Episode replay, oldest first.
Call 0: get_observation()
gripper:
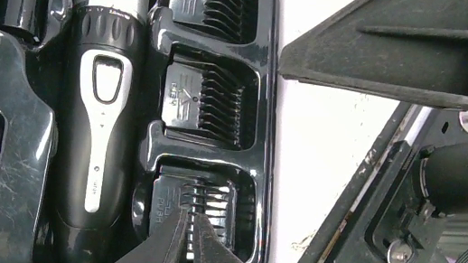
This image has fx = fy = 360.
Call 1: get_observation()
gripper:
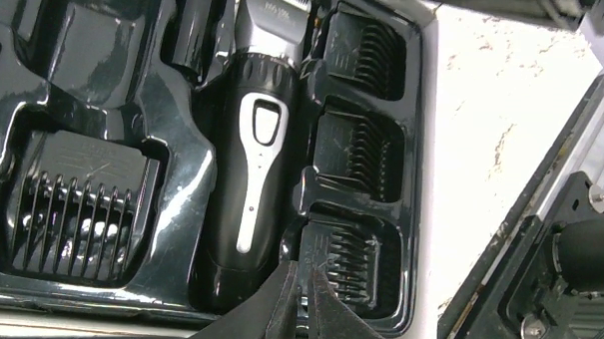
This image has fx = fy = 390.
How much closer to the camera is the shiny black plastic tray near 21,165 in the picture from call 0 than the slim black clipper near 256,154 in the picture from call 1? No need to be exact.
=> 0.04 metres
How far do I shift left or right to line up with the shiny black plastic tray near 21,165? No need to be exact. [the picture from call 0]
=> Left 0.07 metres
